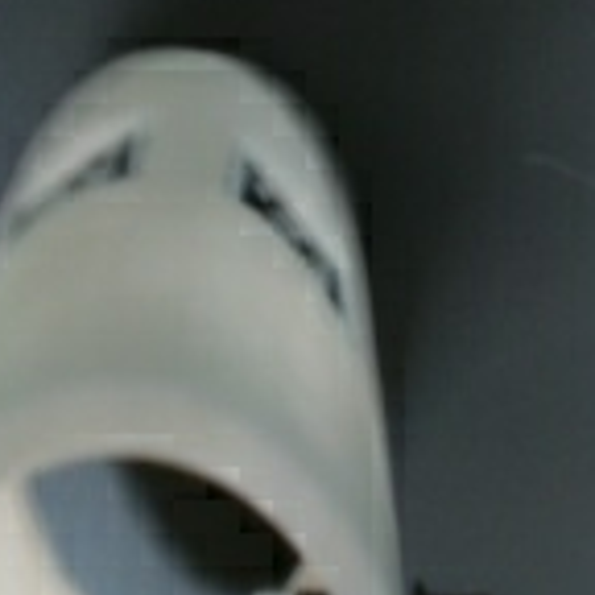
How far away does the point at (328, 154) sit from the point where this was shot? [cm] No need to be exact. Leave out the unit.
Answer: 15
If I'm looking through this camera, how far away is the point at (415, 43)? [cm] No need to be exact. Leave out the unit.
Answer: 16
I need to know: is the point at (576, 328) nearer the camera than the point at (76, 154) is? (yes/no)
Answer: No
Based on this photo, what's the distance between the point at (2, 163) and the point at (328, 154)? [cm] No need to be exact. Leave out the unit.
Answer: 8
